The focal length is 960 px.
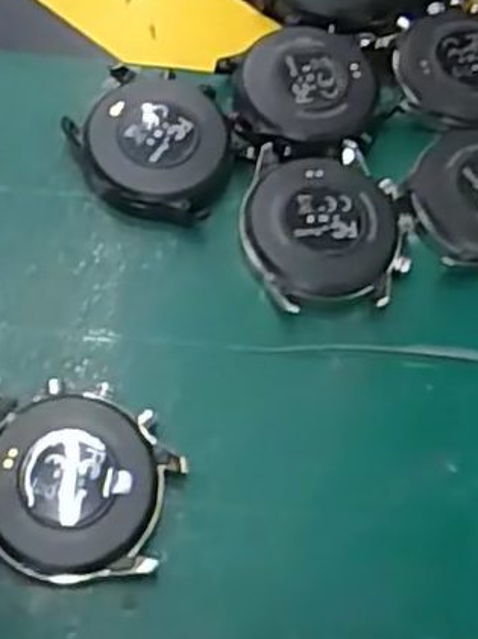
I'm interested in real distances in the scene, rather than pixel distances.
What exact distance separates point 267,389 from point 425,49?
12.1cm

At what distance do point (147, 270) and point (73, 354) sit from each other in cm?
3.2

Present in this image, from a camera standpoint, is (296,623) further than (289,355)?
No

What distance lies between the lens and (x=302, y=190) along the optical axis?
27.4 cm

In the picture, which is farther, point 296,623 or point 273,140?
point 273,140

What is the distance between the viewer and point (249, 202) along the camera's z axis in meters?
0.272

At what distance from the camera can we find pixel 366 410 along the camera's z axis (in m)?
0.264

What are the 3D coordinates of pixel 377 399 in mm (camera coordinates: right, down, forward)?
(37, 21, 265)

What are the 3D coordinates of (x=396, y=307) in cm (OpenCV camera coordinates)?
(4.4, -0.4, 27.6)

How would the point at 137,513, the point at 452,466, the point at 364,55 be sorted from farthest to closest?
the point at 364,55, the point at 452,466, the point at 137,513

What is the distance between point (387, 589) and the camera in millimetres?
247

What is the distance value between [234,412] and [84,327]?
4.7 centimetres

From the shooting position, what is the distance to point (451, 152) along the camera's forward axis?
28.6 cm

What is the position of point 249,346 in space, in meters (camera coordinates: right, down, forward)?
(0.003, 0.007, 0.266)

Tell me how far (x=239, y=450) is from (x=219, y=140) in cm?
9.0

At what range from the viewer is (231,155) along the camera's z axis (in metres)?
0.281

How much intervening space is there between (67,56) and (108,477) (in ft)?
0.465

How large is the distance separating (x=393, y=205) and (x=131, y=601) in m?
0.130

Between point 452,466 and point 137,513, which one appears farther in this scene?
point 452,466

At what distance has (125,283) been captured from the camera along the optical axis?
0.268 m

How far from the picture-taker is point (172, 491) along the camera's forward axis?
24.9cm

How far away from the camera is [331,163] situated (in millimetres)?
281

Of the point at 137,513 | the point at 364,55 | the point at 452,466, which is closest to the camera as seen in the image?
the point at 137,513
